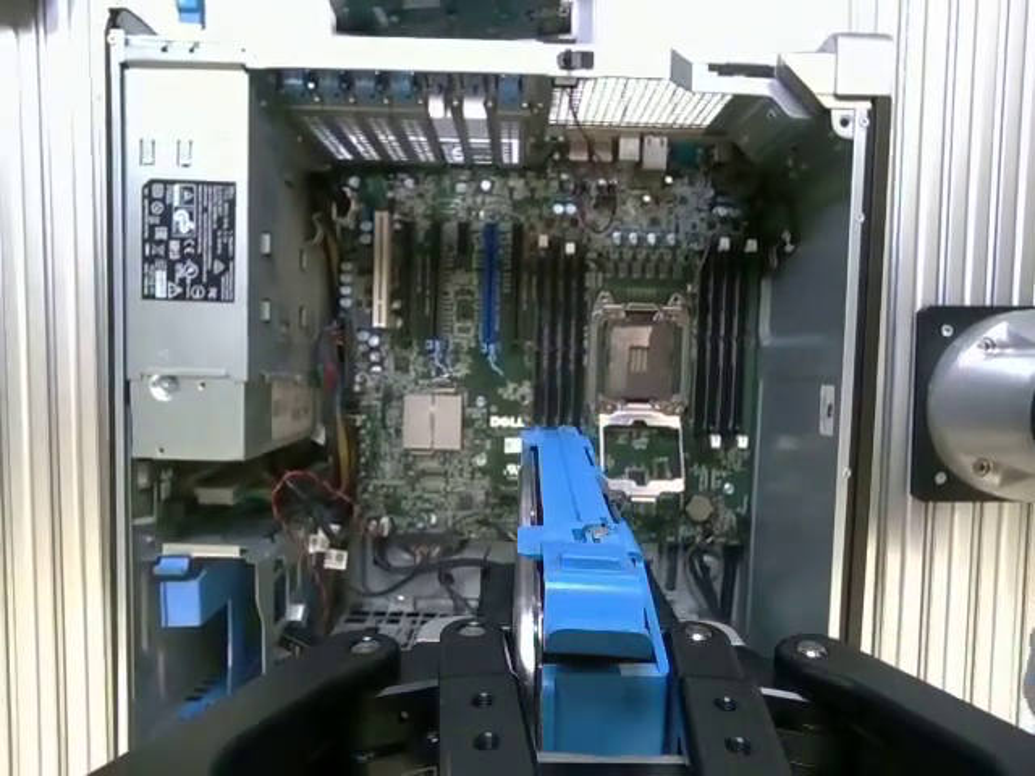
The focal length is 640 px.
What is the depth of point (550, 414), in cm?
48.7
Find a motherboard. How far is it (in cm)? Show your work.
Position in the image: (576, 295)
Edge pixels: (350, 349), (755, 352)
Apparent size = √((755 − 350)² + (352 − 349)²) = 405 px
True size ≈ 30.9 cm
Distance = focal length × true size / apparent size = 640 × 30.9 / 405 = 48.8 cm
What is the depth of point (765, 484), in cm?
46.9
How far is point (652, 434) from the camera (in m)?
0.49
